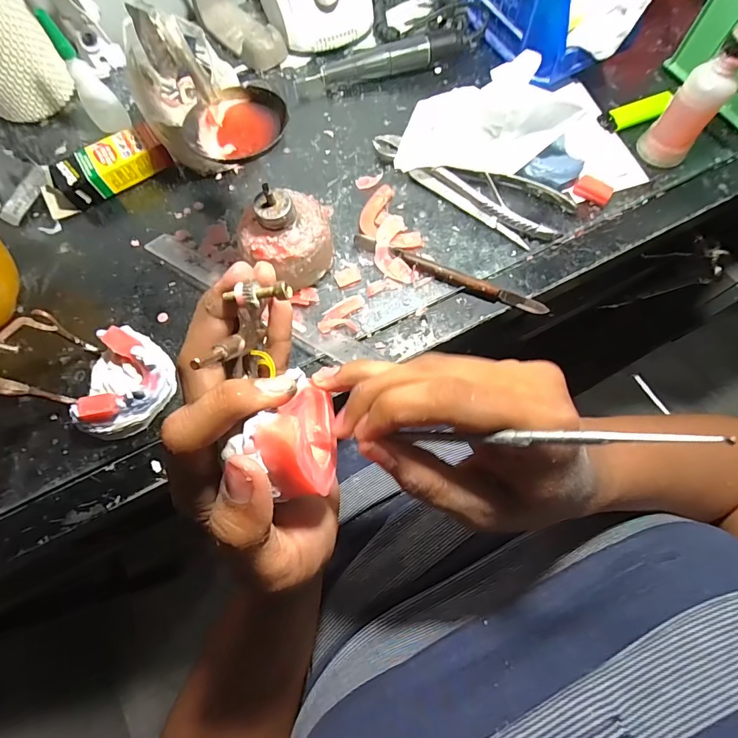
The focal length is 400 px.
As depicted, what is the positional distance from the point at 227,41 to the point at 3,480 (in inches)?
18.99

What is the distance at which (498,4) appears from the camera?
408mm

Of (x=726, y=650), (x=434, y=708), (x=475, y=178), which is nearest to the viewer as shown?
(x=726, y=650)

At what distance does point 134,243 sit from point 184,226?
0.153 feet

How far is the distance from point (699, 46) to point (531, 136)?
196mm

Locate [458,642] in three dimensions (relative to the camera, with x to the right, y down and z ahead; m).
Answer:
(0.049, 0.149, 0.220)

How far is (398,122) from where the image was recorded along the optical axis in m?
0.411

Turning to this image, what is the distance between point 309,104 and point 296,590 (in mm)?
447

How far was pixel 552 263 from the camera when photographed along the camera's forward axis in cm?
35.5

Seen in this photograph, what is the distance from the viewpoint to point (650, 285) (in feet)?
1.691

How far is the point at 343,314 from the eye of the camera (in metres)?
0.341

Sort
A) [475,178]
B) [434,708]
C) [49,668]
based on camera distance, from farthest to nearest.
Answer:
[49,668], [475,178], [434,708]

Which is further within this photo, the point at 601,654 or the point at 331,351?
the point at 331,351

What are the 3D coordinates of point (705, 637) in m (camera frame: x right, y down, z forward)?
(0.146, 0.117, 0.175)

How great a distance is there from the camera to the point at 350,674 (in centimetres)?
24.3

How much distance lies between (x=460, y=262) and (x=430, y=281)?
0.114ft

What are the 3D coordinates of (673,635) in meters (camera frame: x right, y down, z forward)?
(0.136, 0.119, 0.181)

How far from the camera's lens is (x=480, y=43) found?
439mm

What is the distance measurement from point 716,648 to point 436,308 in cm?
26.0

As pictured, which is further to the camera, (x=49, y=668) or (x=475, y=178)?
(x=49, y=668)

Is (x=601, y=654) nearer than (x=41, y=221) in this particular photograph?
Yes

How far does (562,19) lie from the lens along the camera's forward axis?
1.161 feet

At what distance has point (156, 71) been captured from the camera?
0.335 m
